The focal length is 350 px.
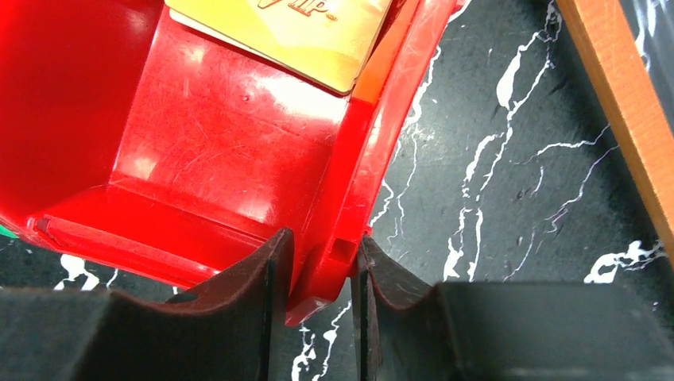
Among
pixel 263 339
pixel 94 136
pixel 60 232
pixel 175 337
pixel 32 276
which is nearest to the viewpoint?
pixel 175 337

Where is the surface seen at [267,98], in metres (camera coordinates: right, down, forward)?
(-0.034, -0.046, 0.166)

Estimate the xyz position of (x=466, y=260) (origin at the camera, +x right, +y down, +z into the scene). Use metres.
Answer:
(0.072, 0.037, 0.192)

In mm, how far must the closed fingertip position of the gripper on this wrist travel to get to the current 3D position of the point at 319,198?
24

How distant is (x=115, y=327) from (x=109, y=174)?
0.15m

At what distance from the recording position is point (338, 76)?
15.1cm

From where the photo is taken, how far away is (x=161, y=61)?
159 millimetres

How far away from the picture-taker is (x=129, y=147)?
0.16 meters

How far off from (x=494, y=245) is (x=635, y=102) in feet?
0.31

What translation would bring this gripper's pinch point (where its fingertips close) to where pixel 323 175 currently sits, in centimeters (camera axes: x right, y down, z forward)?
(0.1, -2.7, 2.4)

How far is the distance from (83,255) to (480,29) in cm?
20.4

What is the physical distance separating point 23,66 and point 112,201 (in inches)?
2.39

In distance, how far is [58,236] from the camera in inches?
4.99

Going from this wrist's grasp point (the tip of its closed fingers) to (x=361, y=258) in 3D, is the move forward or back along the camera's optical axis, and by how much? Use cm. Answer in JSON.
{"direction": "back", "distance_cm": 4.2}

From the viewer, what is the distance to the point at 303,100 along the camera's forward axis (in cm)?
16.7

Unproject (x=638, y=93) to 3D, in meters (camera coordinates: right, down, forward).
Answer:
(0.139, -0.046, 0.157)

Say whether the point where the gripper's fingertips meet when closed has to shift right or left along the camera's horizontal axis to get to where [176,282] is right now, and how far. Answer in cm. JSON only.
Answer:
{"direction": "left", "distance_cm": 5.6}

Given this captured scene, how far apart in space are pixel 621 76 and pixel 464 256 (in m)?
0.11

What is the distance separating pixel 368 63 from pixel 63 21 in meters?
0.11

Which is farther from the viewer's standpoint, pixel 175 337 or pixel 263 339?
pixel 263 339

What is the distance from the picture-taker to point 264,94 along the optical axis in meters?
0.17

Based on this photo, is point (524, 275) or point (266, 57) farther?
point (524, 275)

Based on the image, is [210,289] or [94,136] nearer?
[210,289]

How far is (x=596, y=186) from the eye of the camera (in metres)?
0.19

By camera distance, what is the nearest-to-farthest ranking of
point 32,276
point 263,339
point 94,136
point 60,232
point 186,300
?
point 186,300 → point 263,339 → point 60,232 → point 94,136 → point 32,276

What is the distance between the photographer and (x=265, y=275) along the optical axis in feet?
0.35

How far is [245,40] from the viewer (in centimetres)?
14.6
